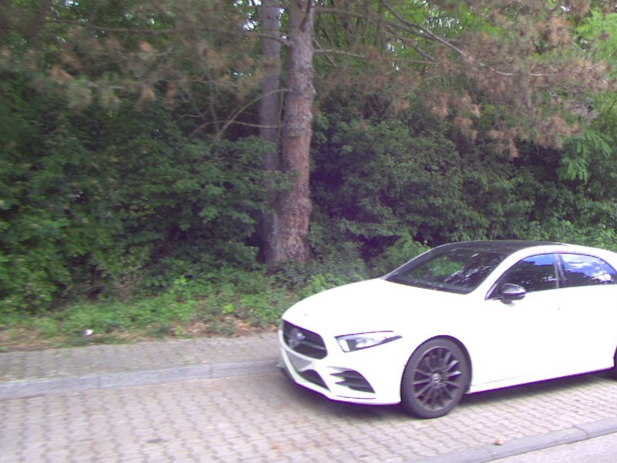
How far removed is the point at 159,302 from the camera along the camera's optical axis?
7.60 m

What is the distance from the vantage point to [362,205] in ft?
31.6

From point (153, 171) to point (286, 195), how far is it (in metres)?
2.05

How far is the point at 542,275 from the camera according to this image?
525 cm

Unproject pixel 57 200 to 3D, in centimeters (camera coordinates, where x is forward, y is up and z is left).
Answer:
(758, 37, 314)

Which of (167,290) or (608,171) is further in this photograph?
(608,171)

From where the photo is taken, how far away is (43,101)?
815cm

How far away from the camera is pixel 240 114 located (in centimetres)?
1049

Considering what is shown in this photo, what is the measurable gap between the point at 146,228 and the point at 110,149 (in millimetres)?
1161

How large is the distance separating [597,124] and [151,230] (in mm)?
9035

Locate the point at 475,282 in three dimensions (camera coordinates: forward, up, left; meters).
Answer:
(4.88, -0.43, -1.48)

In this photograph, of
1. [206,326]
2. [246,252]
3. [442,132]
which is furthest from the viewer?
[442,132]

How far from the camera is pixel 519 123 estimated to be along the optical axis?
976cm

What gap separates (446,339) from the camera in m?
4.72

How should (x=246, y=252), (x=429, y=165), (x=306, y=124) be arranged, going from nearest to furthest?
(x=246, y=252) → (x=306, y=124) → (x=429, y=165)

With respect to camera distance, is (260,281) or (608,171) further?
(608,171)

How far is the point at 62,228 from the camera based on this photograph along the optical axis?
7734 mm

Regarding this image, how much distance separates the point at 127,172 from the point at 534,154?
963cm

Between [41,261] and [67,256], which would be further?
[67,256]

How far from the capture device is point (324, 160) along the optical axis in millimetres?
10554

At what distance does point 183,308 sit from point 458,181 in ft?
21.8

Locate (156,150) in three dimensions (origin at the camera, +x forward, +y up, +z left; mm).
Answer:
(9792, 1286, 2488)

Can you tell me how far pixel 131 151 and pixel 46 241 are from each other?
155 centimetres
